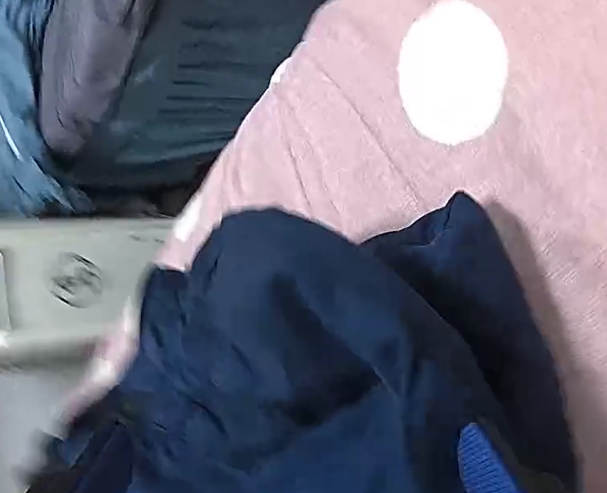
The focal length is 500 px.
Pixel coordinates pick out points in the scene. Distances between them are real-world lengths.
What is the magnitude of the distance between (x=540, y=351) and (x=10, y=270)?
1312 millimetres

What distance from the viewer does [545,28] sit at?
17.5 centimetres

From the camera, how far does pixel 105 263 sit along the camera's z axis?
132.3 centimetres

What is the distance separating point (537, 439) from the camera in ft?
0.55

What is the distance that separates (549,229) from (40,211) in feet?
5.04

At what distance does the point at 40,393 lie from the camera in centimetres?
162.8

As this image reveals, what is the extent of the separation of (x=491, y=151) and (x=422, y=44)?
0.232ft

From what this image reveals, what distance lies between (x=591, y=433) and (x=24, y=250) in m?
1.34

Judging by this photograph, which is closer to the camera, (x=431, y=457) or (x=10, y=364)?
(x=431, y=457)

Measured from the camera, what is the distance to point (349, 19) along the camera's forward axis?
0.915 feet

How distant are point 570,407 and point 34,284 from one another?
4.311 feet

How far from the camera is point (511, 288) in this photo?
0.19 meters

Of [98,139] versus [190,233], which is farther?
[98,139]

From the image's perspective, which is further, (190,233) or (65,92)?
(65,92)

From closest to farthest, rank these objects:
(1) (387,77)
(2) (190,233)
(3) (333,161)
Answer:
(1) (387,77) < (3) (333,161) < (2) (190,233)

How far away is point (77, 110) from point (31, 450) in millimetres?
1299

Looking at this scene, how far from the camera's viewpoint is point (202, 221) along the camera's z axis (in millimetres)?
441

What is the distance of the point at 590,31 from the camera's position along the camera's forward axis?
0.521 feet

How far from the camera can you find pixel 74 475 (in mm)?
84

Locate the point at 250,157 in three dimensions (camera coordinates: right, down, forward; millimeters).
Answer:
(-41, -69, 375)

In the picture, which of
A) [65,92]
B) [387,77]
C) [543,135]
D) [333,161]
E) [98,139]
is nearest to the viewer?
[543,135]

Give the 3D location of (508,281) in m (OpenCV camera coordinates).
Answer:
(0.083, 0.013, 0.187)

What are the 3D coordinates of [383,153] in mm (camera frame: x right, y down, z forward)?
(43, -50, 263)
